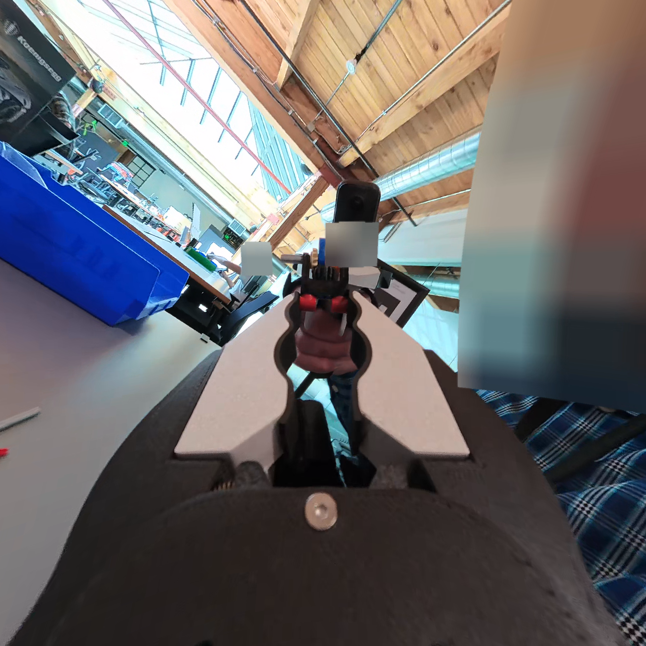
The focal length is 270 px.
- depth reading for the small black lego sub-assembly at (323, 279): 137 millimetres
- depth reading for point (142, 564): 43 millimetres
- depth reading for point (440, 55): 2323 millimetres
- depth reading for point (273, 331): 103 millimetres
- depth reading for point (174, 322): 584 millimetres
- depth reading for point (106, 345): 325 millimetres
